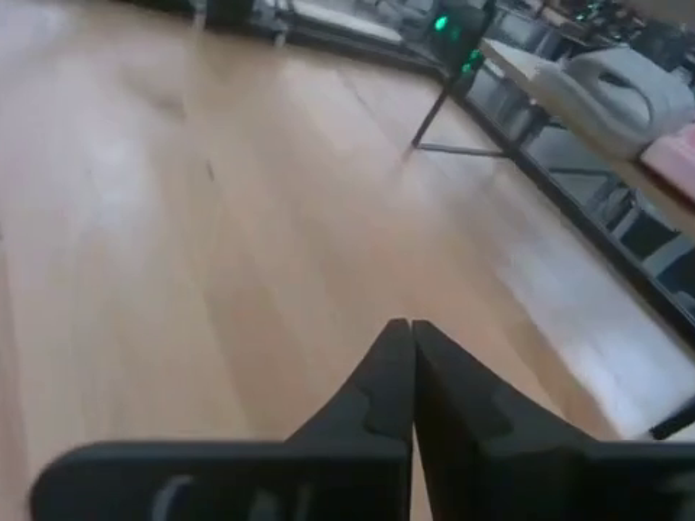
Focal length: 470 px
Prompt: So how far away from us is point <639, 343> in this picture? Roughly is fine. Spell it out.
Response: forty-four centimetres

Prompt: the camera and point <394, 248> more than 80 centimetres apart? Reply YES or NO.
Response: NO

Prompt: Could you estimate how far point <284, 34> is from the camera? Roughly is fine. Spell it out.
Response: fifty-six centimetres

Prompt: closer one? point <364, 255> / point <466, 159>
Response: point <364, 255>

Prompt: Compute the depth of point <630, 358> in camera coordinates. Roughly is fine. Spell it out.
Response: forty-two centimetres

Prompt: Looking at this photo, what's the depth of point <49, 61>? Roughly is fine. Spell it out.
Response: thirty-seven centimetres

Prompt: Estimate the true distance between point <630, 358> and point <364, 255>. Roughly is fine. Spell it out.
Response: twenty-seven centimetres

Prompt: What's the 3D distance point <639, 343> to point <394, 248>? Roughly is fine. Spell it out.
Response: twenty-seven centimetres

